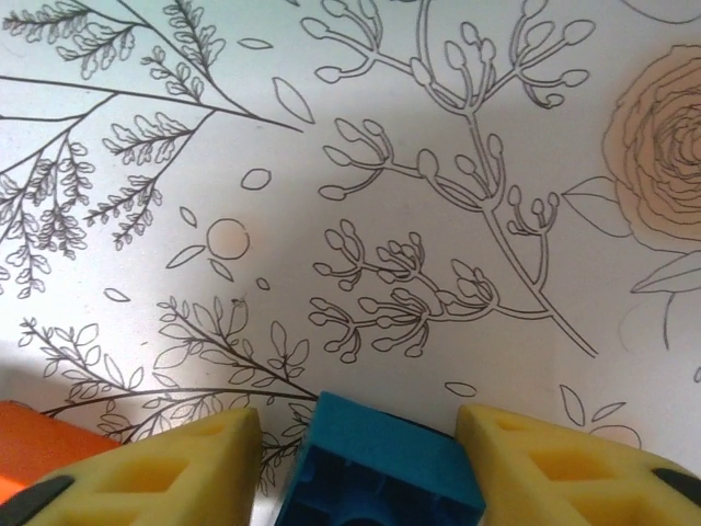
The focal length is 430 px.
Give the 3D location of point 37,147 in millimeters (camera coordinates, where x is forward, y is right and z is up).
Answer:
(88, -66, 24)

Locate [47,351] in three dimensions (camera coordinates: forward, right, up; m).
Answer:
(0.094, -0.068, -0.020)

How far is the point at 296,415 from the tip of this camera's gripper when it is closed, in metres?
0.01

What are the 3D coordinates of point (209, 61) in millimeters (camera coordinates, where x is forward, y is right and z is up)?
(84, -29, 40)

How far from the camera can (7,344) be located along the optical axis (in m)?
0.09

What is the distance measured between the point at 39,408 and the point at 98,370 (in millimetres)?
17

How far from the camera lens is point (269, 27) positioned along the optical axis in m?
0.08

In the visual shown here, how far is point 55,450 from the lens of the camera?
8.9 centimetres

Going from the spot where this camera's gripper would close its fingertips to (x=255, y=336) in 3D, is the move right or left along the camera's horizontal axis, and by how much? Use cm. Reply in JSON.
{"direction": "left", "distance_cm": 2.2}

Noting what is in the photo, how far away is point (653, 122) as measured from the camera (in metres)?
0.08

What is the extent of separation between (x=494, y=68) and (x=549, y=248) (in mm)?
37

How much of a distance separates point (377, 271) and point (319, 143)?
2.9cm

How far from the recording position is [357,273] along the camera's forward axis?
3.51 inches

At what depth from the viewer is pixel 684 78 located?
3.21 inches

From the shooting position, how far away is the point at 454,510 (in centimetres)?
7.8

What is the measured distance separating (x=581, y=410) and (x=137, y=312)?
0.322 feet

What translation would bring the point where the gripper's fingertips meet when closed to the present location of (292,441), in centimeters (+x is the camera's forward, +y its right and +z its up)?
(0.2, -1.5, -0.4)

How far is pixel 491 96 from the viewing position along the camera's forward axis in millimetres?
83

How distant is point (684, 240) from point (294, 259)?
0.261 feet

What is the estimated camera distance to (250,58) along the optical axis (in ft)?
0.28
